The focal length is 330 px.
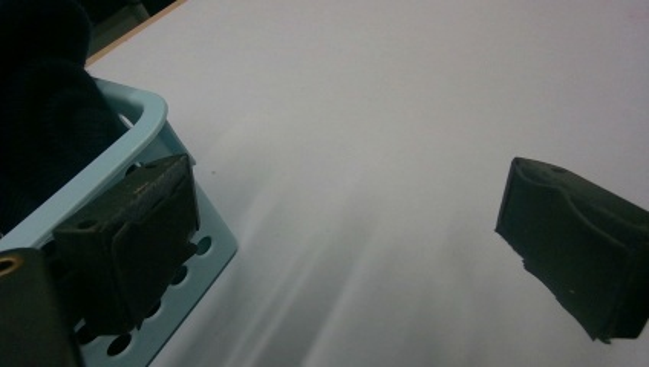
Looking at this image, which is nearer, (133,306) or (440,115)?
(133,306)

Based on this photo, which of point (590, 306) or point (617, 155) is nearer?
point (590, 306)

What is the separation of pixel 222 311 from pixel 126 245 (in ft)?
0.29

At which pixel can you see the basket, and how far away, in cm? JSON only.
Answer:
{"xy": [146, 121], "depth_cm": 9.8}

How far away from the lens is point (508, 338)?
109 mm

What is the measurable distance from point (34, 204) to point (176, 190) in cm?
5.5

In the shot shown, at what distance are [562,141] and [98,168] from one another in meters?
0.19

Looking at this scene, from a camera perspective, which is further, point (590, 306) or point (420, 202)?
point (420, 202)

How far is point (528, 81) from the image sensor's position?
0.19m

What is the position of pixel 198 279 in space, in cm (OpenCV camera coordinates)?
(-5.3, 4.1, 14.1)

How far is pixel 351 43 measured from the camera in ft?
0.89

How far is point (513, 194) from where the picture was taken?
84mm

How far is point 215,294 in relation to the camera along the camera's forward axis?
0.15 meters

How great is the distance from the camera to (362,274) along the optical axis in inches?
5.36

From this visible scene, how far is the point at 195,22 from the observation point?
0.40 meters

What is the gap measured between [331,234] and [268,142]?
0.08 meters

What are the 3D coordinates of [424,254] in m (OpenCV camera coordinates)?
(0.042, 0.029, 0.136)

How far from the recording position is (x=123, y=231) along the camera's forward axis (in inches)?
2.45
